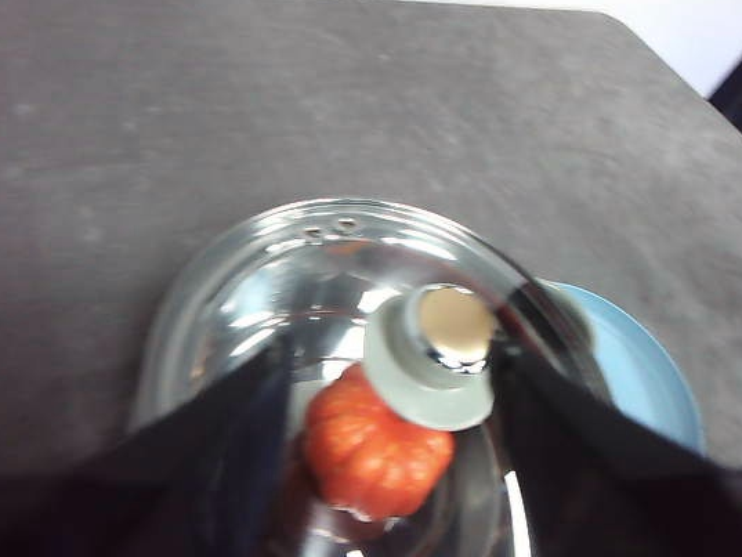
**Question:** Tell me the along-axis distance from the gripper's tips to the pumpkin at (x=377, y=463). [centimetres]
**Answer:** Approximately 13.1 centimetres.

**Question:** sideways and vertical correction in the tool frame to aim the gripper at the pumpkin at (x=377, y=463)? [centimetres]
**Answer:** Left 0.7 centimetres, down 14.3 centimetres.

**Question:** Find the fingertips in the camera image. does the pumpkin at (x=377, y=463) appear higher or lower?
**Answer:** Lower.

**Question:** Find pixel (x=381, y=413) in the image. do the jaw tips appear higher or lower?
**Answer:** Higher.

